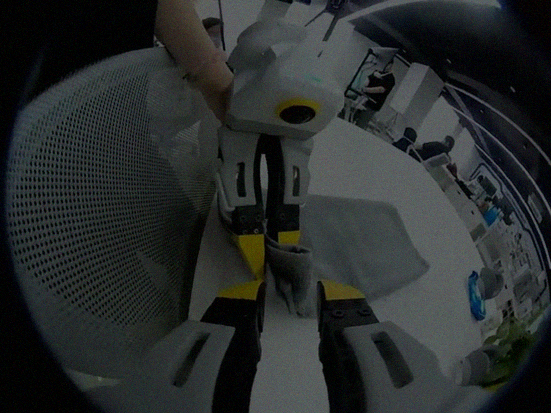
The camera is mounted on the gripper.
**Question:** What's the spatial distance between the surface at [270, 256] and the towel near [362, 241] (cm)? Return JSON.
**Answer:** {"result_cm": 18.4}

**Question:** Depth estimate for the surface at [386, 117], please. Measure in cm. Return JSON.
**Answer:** {"result_cm": 294.4}

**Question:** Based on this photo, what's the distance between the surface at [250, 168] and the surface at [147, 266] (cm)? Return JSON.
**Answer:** {"result_cm": 12.4}

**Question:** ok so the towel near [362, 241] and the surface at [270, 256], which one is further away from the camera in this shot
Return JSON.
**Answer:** {"result": "towel near [362, 241]"}

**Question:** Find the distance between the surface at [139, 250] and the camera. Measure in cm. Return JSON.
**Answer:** {"result_cm": 10.9}

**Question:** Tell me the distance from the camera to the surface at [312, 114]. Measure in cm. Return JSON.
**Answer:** {"result_cm": 10.9}

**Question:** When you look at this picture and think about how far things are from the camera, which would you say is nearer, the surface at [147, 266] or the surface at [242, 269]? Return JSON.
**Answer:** {"result": "surface at [147, 266]"}

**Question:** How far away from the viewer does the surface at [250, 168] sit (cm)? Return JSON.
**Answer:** {"result_cm": 13.7}

